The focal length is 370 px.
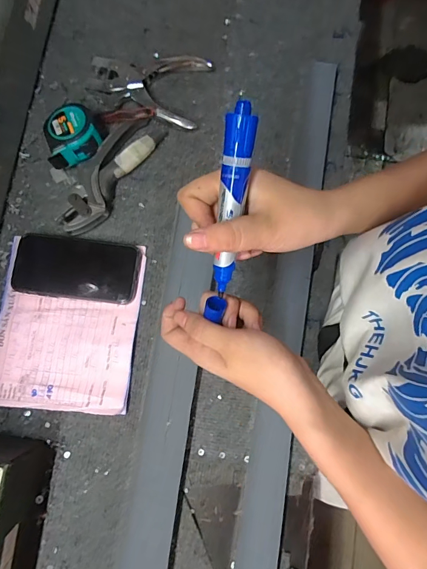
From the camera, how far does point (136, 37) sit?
510 millimetres

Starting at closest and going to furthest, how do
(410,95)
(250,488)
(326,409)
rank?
(326,409), (250,488), (410,95)

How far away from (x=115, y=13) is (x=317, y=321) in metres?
0.51

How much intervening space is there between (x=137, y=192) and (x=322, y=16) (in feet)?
1.19

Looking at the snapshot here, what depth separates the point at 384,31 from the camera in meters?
1.50

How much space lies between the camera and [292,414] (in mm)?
272

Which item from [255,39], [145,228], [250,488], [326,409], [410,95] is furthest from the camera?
[410,95]

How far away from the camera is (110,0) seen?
0.53 m

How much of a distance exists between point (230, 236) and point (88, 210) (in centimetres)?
26.5

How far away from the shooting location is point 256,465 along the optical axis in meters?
0.41

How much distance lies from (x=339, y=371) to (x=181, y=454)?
0.636 ft

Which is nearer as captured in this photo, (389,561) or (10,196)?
(389,561)

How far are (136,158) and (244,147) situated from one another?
10.49 inches

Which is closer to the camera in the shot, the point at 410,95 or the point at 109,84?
the point at 109,84

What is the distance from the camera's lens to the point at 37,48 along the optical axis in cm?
48.1

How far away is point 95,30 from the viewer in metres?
0.52

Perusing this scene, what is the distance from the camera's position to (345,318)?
12.82 inches

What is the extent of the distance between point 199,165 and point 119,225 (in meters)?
0.13

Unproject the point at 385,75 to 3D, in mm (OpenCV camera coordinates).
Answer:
(687, -835, 1487)

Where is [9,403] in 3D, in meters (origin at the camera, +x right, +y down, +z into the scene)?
(-0.227, 0.133, 0.414)

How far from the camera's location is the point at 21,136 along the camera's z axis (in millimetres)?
476

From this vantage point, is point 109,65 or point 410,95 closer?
point 109,65

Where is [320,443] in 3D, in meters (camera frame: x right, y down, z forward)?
(0.078, 0.115, 0.270)
